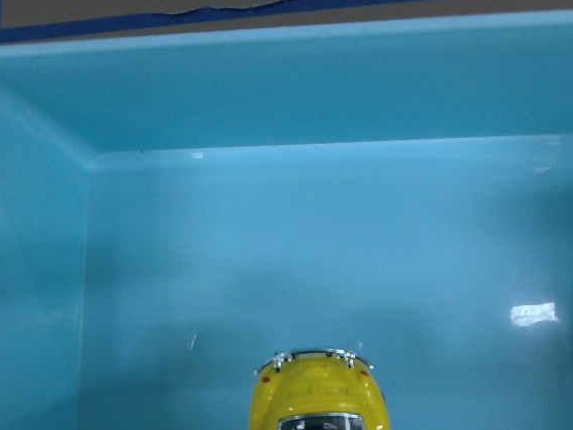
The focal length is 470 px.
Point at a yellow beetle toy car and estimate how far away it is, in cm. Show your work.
Pixel: (318, 415)
Edges: (251, 412), (386, 412)
Size in the image = 386 − 251 = 135 px
Real size ≈ 4.2 cm
Depth = focal length × real size ÷ size in the image = 470 × 4.2 ÷ 135 = 14.6 cm
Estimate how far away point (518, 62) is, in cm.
18.0
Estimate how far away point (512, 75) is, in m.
0.190
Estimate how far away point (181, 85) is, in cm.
19.2
